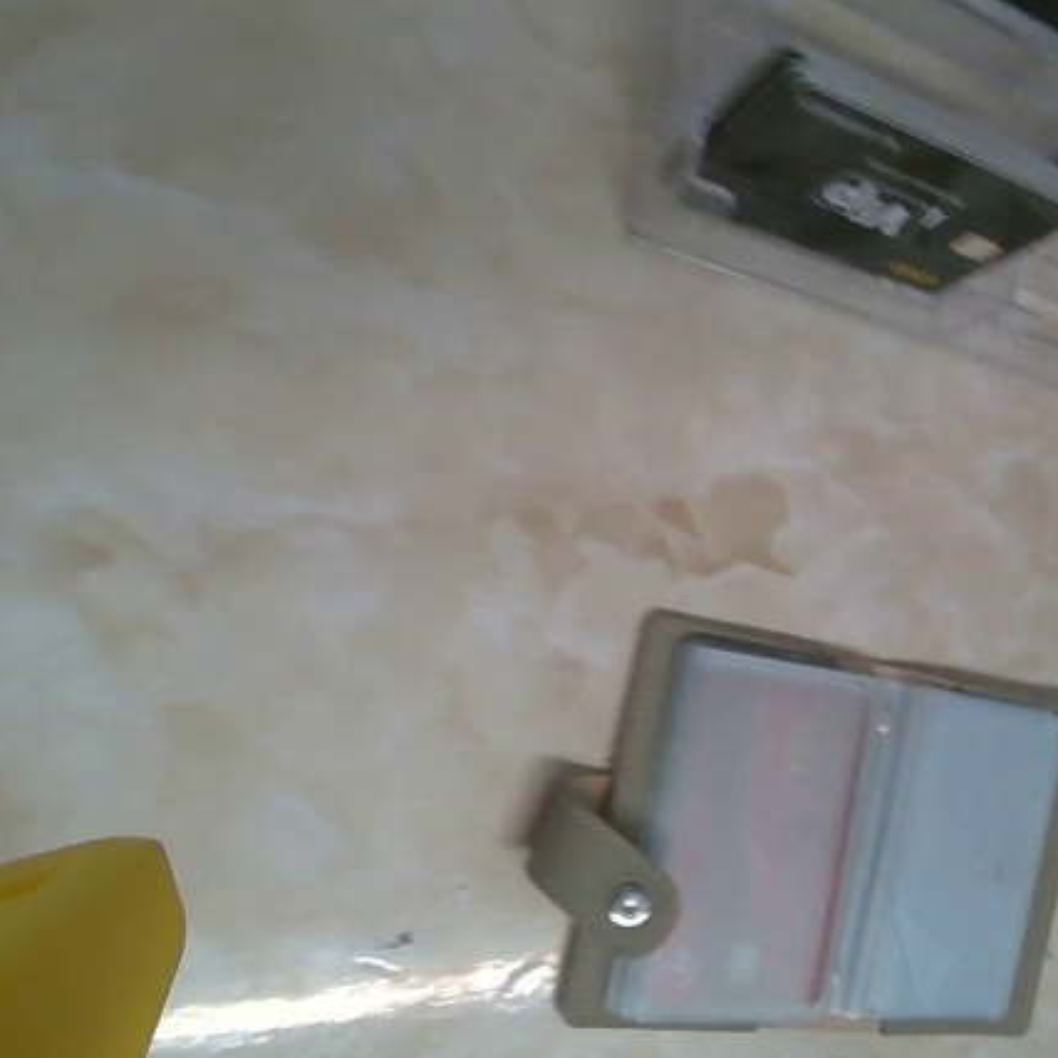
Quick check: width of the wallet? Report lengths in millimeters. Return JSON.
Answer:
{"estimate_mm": 102}
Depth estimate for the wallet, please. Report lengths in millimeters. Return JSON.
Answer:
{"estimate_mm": 263}
